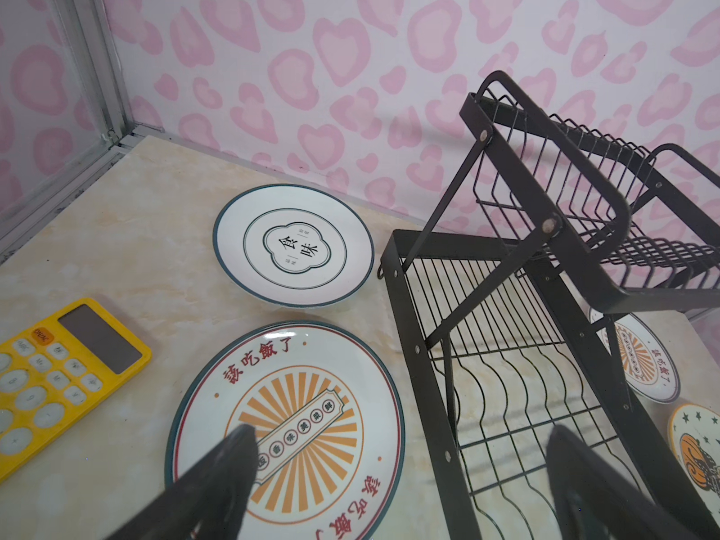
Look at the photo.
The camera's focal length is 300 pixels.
Which side of the fingers is the dish rack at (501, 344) on, and how far over? Answer in a sentence. -> With respect to the gripper tips, the lateral displacement of the dish rack is 15.1cm right.
Is the gap between the fingertips and the yellow calculator smaller than 20cm? Yes or no? -> No
Along the gripper's forward direction, how far do the fingertips have left to the dish rack? Answer in a sentence. -> Along the gripper's pointing direction, the dish rack lies ahead of the fingertips by 27.8cm.
